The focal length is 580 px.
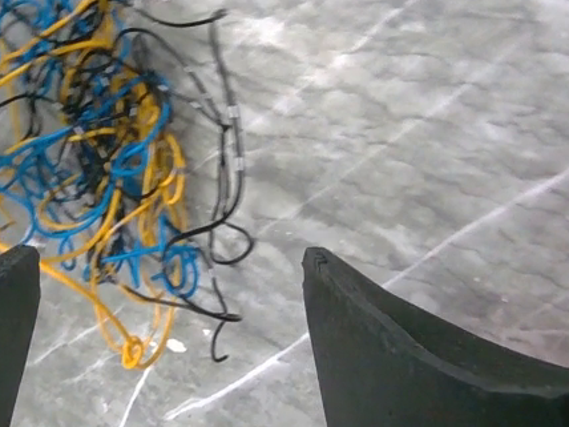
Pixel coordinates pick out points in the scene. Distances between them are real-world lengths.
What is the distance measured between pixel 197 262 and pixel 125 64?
0.084m

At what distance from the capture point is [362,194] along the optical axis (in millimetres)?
214

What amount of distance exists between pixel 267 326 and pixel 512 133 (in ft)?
0.361

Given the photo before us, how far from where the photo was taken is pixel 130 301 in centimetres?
24.0

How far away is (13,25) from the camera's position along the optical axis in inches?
9.30

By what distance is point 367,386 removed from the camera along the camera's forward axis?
0.098 m

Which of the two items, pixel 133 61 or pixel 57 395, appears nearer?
pixel 133 61

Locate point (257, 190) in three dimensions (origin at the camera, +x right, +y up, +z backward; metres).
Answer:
(-0.011, 0.009, -0.222)

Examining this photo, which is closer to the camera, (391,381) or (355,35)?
(391,381)

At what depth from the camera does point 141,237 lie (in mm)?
225

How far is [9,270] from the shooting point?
11.6 centimetres

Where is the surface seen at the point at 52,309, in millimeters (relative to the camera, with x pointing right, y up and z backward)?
(-105, -44, -249)

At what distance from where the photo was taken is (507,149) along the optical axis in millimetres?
202

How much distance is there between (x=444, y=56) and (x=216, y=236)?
0.343 ft

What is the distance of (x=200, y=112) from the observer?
8.78 inches

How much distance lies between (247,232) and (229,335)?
4.3 cm

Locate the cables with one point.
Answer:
[81,149]

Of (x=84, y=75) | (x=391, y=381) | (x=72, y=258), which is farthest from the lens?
(x=72, y=258)
